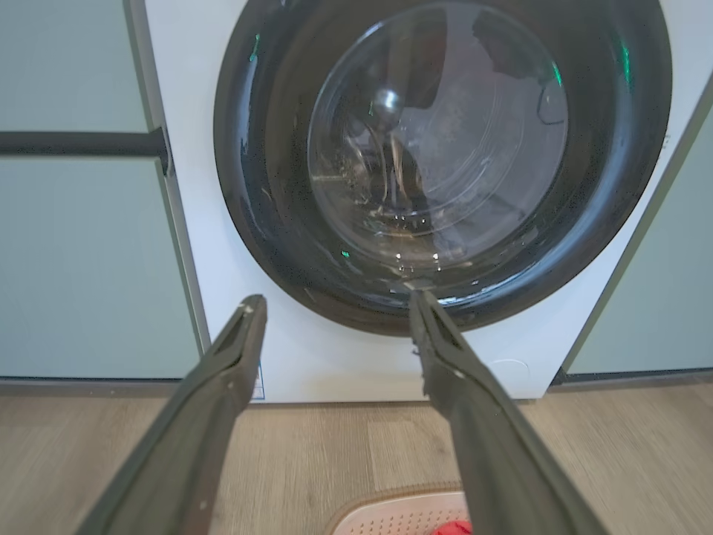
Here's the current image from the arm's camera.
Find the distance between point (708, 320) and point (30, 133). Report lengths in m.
1.059

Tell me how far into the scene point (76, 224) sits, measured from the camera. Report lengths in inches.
17.2

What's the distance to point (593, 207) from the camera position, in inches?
17.2

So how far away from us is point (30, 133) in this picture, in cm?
37.0

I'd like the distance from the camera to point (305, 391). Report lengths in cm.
64.0

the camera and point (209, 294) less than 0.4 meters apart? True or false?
False

